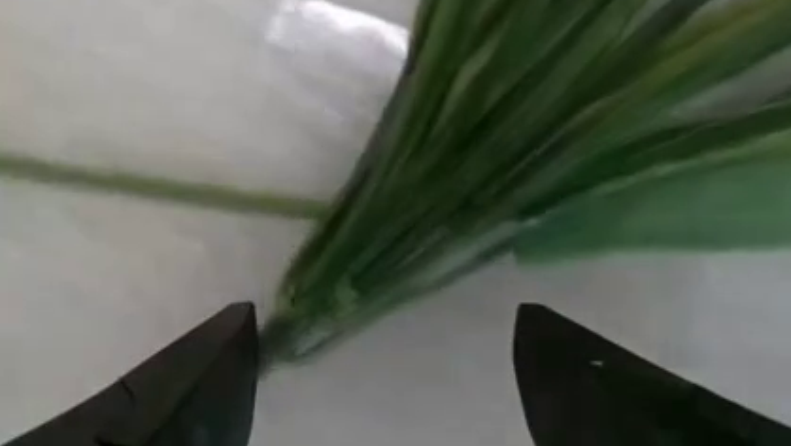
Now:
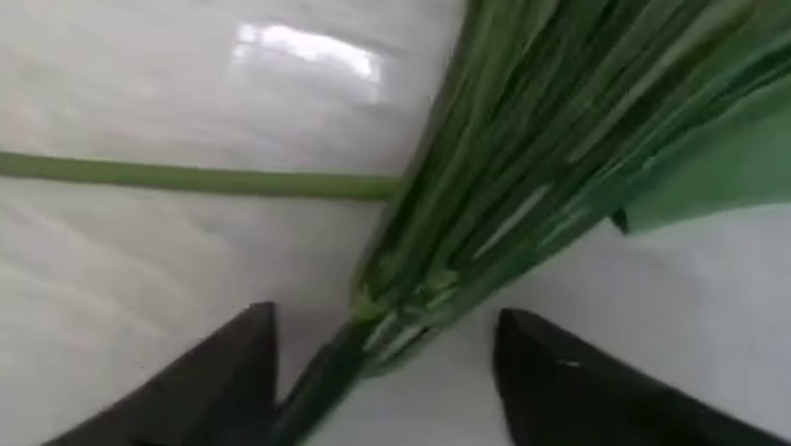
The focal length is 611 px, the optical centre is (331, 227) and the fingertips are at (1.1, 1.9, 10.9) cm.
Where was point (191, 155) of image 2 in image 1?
[187, 167]
